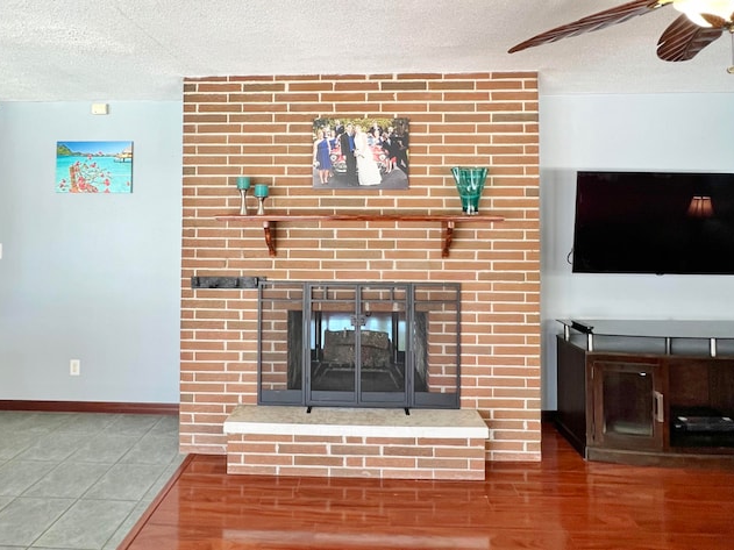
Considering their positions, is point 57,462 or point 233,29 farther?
point 57,462

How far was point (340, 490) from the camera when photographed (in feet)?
7.34

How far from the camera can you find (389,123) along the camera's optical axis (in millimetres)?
2584

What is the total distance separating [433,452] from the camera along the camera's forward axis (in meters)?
2.35

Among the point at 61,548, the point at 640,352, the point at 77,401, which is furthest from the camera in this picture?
the point at 77,401

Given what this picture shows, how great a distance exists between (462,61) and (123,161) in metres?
2.31

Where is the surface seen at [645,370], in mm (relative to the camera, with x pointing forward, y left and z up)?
(2500, -1478, -507)

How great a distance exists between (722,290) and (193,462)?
339cm

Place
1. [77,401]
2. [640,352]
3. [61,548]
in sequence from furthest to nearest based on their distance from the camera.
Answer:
1. [77,401]
2. [640,352]
3. [61,548]

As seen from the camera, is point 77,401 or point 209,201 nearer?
point 209,201

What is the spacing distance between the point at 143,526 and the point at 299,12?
2200 mm

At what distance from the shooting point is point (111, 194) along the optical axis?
321cm

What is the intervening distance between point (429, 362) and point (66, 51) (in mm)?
2472

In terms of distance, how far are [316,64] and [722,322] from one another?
285cm

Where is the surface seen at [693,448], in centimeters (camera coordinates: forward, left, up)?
(249, -173, -92)

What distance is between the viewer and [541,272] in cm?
310

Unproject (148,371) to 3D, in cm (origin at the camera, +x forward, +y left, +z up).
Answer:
(325, 151, -67)

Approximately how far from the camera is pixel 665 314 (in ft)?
10.0

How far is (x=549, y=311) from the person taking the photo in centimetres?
310

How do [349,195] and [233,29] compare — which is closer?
[233,29]

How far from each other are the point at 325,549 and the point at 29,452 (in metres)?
1.92

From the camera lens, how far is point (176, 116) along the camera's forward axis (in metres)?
3.18

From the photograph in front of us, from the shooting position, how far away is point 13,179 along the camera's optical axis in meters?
3.24
